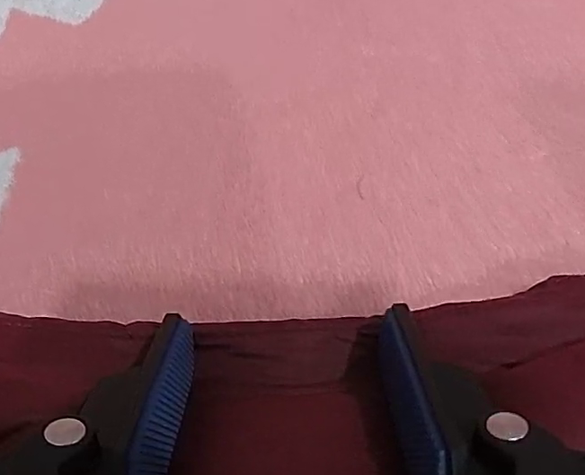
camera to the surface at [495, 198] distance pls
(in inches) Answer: 5.9
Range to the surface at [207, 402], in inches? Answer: 4.7
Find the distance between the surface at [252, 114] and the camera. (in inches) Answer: 6.7
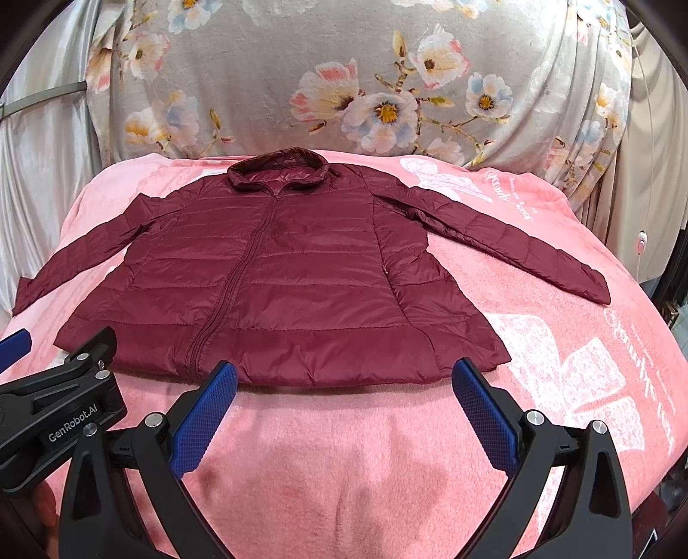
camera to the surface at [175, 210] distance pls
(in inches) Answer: 18.1
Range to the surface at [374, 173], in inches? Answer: 22.2
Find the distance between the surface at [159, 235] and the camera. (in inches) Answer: 15.0
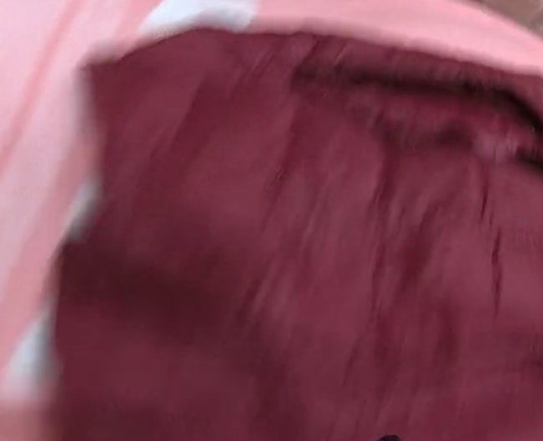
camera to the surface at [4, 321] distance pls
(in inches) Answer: 7.8
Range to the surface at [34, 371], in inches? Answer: 7.2
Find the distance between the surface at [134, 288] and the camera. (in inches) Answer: 8.1
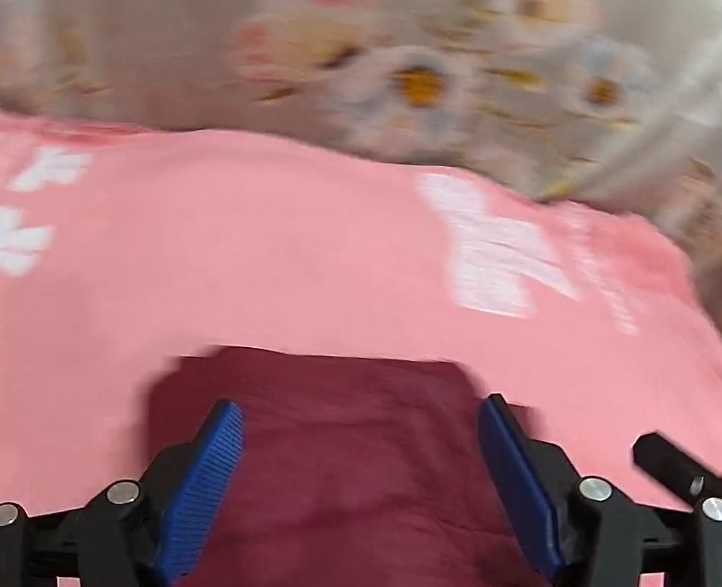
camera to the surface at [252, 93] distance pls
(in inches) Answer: 20.9
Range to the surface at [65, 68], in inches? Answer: 17.2
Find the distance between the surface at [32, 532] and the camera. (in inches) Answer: 2.5
